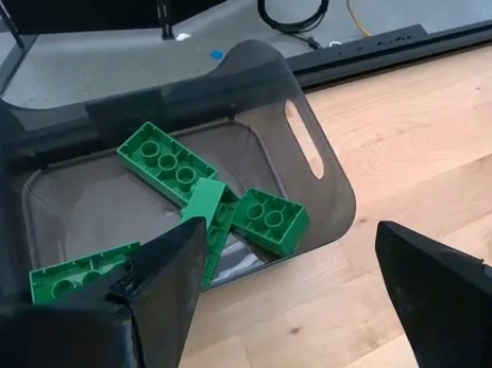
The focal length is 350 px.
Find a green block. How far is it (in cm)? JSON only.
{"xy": [159, 160], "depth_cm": 23.7}
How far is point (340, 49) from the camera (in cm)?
32.9
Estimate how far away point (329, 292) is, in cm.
24.6
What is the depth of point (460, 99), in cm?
34.0
